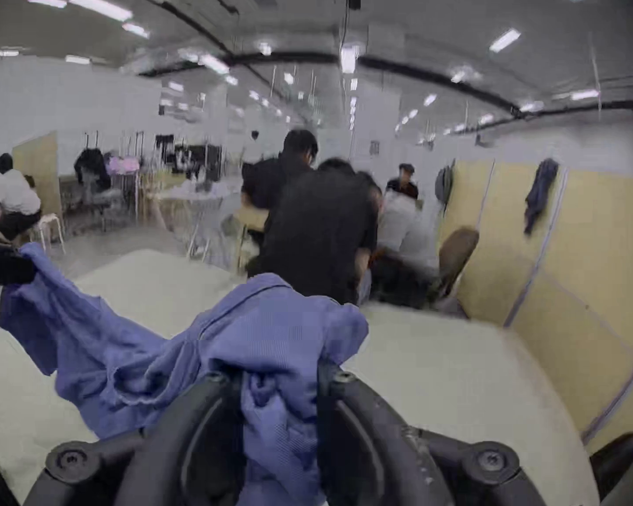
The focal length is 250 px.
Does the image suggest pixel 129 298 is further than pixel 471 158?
No

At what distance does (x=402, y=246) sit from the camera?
53.20 inches

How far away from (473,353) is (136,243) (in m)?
3.09

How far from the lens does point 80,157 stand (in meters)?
2.01

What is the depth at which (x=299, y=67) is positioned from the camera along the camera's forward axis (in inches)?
238.72

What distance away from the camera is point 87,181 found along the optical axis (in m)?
2.18

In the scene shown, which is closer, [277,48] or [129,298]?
[129,298]

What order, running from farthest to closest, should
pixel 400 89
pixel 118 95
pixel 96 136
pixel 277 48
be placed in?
pixel 400 89
pixel 277 48
pixel 118 95
pixel 96 136

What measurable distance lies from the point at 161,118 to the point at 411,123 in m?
6.72

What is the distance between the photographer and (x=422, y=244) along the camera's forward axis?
1354mm

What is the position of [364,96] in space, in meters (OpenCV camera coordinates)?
(1.334, -4.001, 5.549)

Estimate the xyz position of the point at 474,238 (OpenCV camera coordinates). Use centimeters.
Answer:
(96.1, -9.1, 132.0)

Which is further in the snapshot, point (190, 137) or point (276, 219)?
point (190, 137)

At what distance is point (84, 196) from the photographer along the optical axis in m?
2.25

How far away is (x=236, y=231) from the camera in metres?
2.08

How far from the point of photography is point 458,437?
0.45 meters

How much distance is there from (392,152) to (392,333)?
610.9 cm

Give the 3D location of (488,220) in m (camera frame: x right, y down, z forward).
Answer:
(1.549, -0.294, 1.896)

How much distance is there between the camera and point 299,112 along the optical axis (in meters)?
6.70

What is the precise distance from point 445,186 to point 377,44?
4.93 meters

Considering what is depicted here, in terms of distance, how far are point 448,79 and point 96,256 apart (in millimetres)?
7489

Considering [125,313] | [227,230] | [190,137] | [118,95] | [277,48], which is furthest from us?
[190,137]

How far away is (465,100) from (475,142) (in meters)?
4.88
